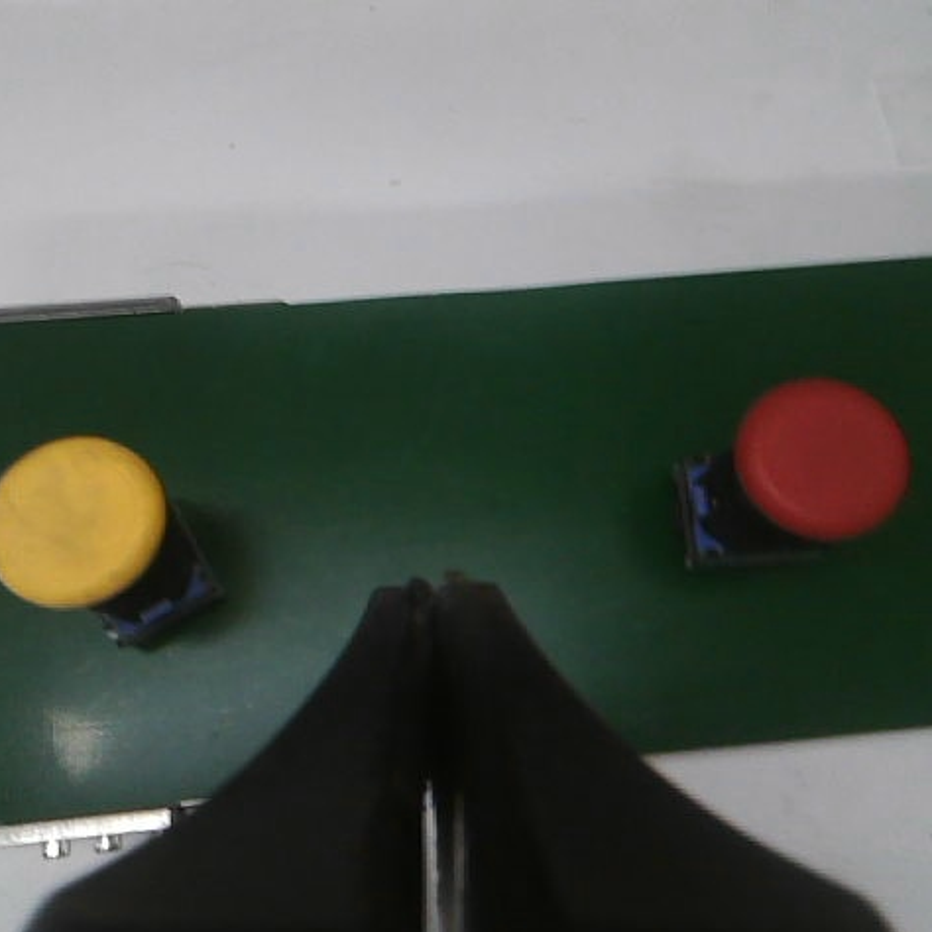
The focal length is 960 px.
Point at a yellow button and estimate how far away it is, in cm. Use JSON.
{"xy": [75, 510], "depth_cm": 22.1}
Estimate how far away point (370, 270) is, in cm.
38.7
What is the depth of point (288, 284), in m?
0.384
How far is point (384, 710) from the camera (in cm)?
8.6
